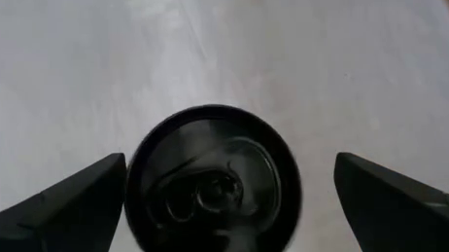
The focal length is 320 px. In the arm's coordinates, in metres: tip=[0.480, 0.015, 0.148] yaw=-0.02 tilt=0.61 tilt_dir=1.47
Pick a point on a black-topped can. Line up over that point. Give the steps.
Black-topped can: pixel (211, 195)
Where the gripper would land: (232, 173)
Gap right in the image ~ -0.008 m
Gap up in the image ~ -0.008 m
Image right, in the arm's axes = (cos(yaw), sin(yaw)) = (cos(-0.02), sin(-0.02)) = (1.000, -0.020)
Image up, in the arm's axes = (-sin(yaw), cos(yaw)) = (0.020, 1.000)
Move = gap right * image right + gap up * image up = -0.008 * (1.000, -0.020) + (-0.008) * (0.020, 1.000) = (-0.008, -0.008) m
New position = tip + move = (0.480, 0.015) + (-0.008, -0.008) = (0.472, 0.007) m
Distance to move = sqrt((-0.008)**2 + (-0.008)**2) = 0.011 m
Lined up before moving (within 0.02 m)? 0.011 < 0.02, so yes
